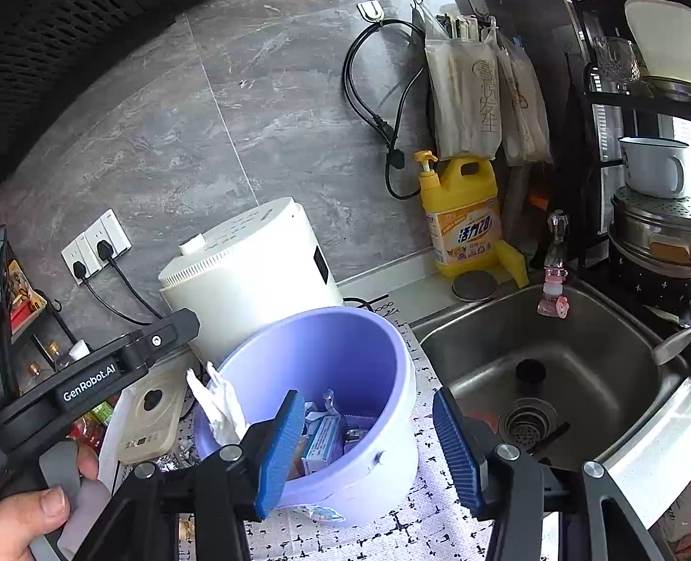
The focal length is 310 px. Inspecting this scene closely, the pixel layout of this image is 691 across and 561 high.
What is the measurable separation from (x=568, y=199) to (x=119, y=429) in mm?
1027

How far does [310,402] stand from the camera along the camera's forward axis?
34.3 centimetres

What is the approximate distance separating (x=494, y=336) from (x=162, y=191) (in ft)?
2.121

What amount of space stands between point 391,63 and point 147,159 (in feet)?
1.480

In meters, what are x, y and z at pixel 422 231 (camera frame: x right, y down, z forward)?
(0.148, -0.097, 0.581)

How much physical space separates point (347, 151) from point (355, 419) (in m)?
0.419

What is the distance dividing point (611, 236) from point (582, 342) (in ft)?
0.653

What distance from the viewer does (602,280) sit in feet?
1.277

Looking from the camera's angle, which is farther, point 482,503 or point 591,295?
point 591,295

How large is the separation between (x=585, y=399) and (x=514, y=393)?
14.2 cm

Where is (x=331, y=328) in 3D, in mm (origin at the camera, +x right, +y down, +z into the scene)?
(-15, 49, 307)

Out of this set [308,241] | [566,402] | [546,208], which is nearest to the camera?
[308,241]

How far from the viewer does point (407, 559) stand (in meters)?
0.194

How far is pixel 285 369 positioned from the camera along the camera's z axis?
12.76 inches

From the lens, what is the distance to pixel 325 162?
1.638 ft

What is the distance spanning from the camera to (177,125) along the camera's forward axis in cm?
41.9

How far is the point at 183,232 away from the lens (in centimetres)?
49.8

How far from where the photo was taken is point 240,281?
309mm

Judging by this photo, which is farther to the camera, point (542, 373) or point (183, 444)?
point (542, 373)

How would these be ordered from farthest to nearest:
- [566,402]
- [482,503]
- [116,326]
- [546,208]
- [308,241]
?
[116,326] > [546,208] > [566,402] > [308,241] > [482,503]

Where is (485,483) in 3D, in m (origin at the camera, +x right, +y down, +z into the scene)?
(0.035, 0.051, 0.059)

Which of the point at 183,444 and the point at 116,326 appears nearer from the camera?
the point at 183,444

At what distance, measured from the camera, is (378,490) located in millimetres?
206
